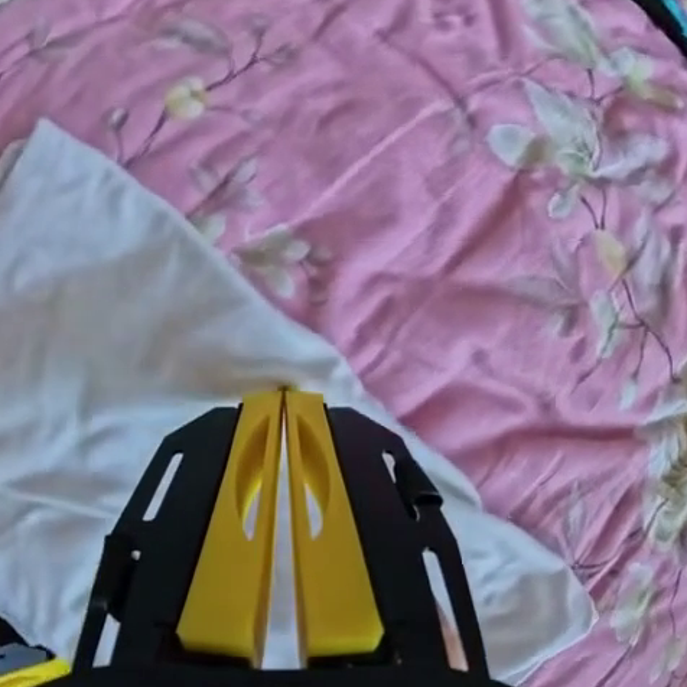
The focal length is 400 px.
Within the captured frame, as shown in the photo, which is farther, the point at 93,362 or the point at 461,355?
the point at 461,355

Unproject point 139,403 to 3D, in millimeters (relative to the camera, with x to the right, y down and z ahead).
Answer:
(-112, 32, 202)

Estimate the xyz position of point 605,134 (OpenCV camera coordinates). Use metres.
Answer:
(0.229, -0.182, 0.292)

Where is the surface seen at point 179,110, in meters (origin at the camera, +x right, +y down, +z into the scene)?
(-0.098, -0.152, 0.224)

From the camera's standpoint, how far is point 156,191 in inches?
8.49

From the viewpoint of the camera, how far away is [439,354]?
0.24 meters

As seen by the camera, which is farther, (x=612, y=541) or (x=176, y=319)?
(x=612, y=541)

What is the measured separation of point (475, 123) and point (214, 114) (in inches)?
7.05

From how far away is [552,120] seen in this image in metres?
0.28

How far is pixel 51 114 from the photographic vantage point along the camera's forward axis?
0.21 meters

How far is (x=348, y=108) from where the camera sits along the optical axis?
24.7 centimetres

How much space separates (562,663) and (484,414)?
0.23 m

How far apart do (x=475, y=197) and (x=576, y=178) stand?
0.332ft

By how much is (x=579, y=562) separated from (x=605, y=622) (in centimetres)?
7.5

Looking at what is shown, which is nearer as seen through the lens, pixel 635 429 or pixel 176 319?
pixel 176 319

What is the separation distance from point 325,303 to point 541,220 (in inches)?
6.71

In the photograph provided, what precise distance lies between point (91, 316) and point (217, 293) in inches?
2.98

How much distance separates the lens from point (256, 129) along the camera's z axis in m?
0.23

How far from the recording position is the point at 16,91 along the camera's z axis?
0.21 metres

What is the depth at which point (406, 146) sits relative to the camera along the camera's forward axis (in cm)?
25.2

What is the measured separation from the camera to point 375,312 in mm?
234
